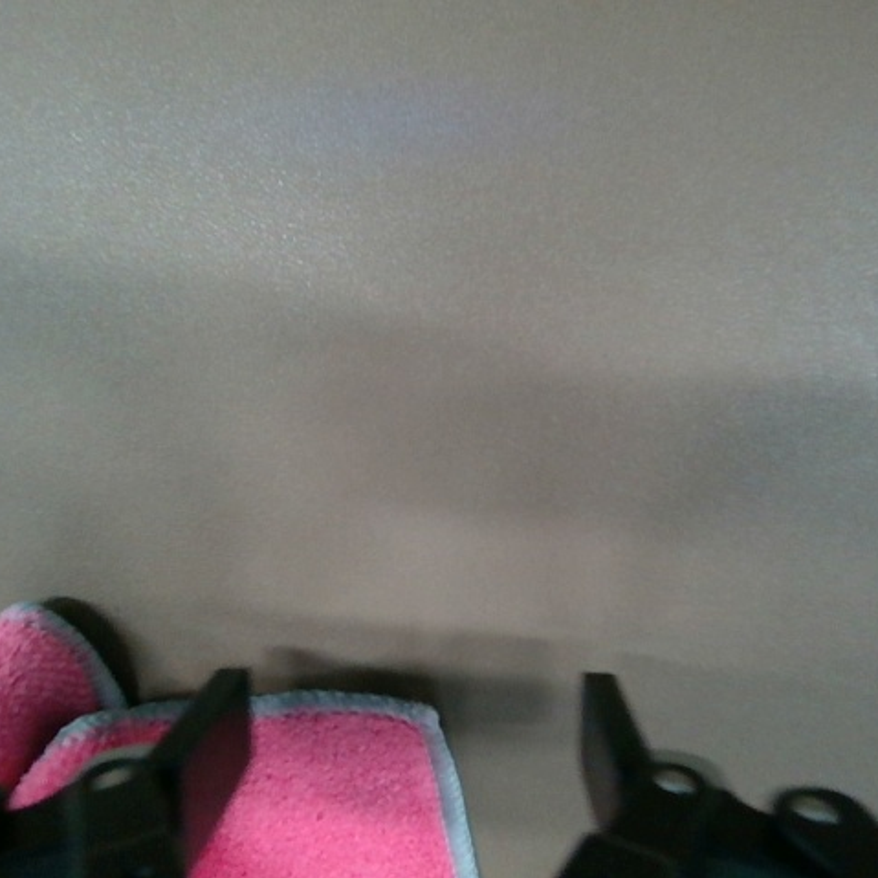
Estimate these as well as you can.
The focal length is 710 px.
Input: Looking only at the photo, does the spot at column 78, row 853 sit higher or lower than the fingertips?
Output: The spot at column 78, row 853 is lower in the photo.
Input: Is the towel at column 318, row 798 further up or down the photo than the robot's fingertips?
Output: The towel at column 318, row 798 is further down in the photo.
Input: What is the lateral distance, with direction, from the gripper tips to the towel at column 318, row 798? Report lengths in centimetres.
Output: That's 2.5 cm to the left.
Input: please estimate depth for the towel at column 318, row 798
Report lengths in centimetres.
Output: Approximately 16.7 cm.
